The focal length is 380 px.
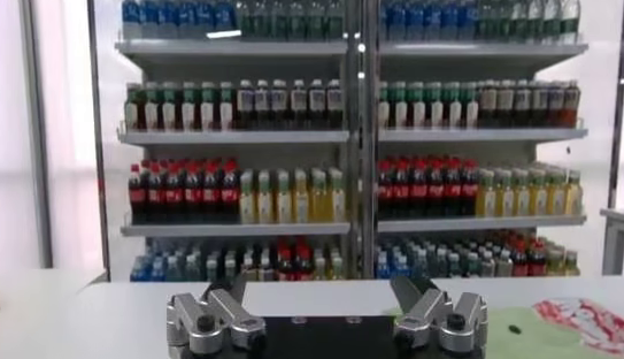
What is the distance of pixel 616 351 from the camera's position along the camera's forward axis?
450 mm

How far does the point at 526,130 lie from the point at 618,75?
1.203 ft

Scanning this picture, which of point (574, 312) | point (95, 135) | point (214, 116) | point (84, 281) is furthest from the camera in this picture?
point (214, 116)

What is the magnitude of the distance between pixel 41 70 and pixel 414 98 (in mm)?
1932

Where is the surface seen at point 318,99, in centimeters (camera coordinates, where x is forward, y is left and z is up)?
(148.9, -2.5, 30.9)

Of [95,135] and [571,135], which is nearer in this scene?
[95,135]

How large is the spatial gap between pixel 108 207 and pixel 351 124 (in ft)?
3.151

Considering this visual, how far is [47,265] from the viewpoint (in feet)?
6.559

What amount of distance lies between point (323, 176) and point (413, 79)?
26.42 inches

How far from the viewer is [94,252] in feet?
6.774

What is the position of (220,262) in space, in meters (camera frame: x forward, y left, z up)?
(1.502, 0.371, -0.335)

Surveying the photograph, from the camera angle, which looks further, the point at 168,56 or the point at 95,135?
the point at 168,56

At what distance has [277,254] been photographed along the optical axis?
155.2 cm

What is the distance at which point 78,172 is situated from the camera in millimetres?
2049

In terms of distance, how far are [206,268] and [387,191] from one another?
783 millimetres

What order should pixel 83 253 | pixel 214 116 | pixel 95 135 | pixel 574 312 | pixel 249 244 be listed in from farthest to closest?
1. pixel 83 253
2. pixel 249 244
3. pixel 214 116
4. pixel 95 135
5. pixel 574 312

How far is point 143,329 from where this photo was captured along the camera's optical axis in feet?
1.624

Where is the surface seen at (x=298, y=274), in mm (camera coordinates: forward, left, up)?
(1479, 55, -372)

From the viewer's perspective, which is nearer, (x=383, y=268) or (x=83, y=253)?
(x=383, y=268)

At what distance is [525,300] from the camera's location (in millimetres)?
602

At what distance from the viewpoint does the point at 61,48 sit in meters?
1.998

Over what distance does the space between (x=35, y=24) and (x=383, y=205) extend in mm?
2024

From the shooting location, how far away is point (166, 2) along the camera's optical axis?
4.808 feet
